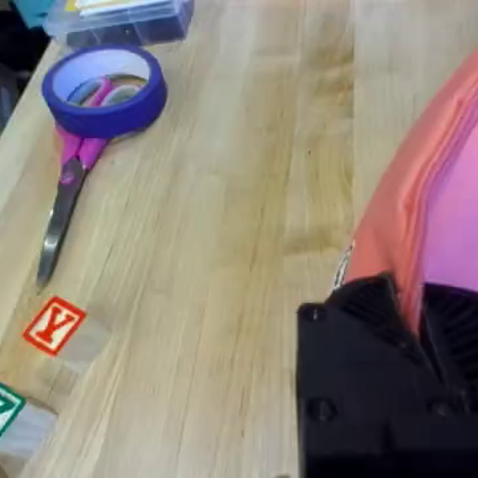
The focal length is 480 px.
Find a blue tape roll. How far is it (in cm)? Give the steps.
Position in the image: (104, 121)
Opposite edges: (50, 108), (161, 73)
Apparent size = sqrt((161 - 50)**2 + (108 - 73)**2) = 116 px
Real size ~ 9.2 cm
Distance from the camera = focal length * real size / apparent size = 480 * 9.2 / 116 = 38.1 cm
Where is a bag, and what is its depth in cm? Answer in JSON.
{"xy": [446, 226], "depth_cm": 21.8}
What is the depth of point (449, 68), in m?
0.382
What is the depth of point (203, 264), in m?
0.323
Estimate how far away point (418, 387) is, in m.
0.114
